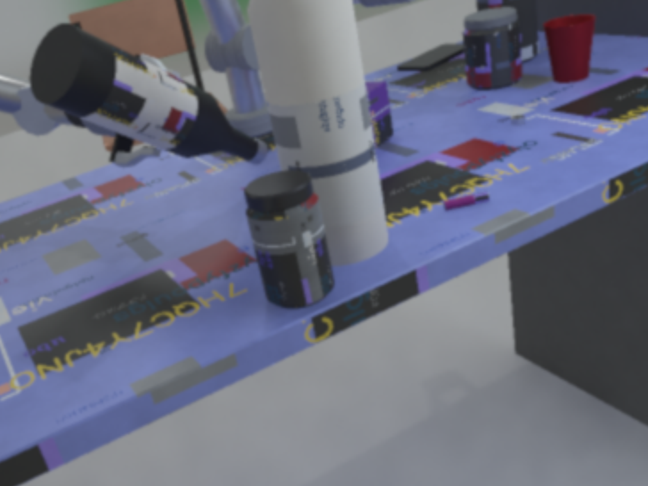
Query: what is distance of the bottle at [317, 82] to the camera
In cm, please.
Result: Roughly 62.0 cm.
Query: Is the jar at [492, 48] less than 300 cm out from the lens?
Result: Yep.
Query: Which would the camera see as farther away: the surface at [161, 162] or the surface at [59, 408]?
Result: The surface at [161, 162].
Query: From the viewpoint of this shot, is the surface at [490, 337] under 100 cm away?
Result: Nope.
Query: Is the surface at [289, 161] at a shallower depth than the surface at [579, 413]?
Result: Yep.
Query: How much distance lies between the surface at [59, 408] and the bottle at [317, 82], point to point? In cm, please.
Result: Roughly 33.4 cm.
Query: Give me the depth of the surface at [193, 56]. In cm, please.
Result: Roughly 279.3 cm.
